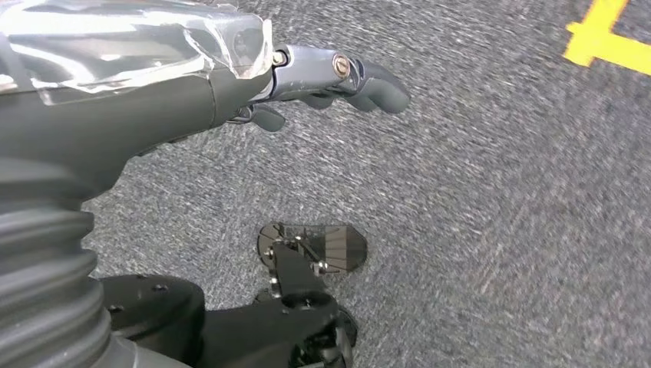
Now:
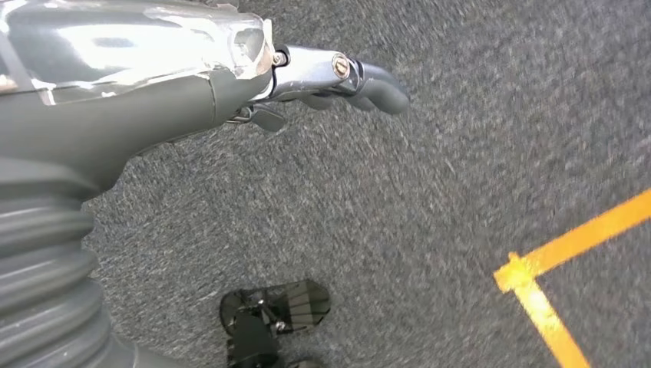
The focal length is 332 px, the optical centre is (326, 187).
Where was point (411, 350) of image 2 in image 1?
[446, 331]
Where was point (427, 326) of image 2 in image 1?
[470, 313]
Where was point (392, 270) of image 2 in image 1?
[450, 248]
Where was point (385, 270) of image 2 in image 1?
[443, 247]
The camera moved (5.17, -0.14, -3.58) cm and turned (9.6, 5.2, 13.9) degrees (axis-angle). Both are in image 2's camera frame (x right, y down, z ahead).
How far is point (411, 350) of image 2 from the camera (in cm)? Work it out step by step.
Same point in image 1: (446, 331)
Lens distortion: small
Without the rotation = (446, 331) rotated by (-9.6, -5.2, -13.9) degrees = (461, 363)
Disparity in x = 461 - 411 = 50 px
Pixels from centre = 461 - 326 = 135 px
Depth = (focal length · move right - pixels from centre · move ahead) / disparity = (332 · 5.17 - 135 · (-3.58)) / 50 = (1716.44 - (-483.3)) / 50 = 2199.74 / 50 = 44.0 cm
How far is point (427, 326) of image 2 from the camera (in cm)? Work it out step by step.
Same point in image 1: (470, 313)
Lens distortion: small
Without the rotation = (470, 313) rotated by (-9.6, -5.2, -13.9) degrees = (478, 337)
Disparity in x = 478 - 427 = 51 px
Pixels from centre = 478 - 326 = 152 px
Depth = (focal length · move right - pixels from centre · move ahead) / disparity = (332 · 5.17 - 152 · (-3.58)) / 51 = (1716.44 - (-544.16)) / 51 = 2260.6 / 51 = 44.3 cm
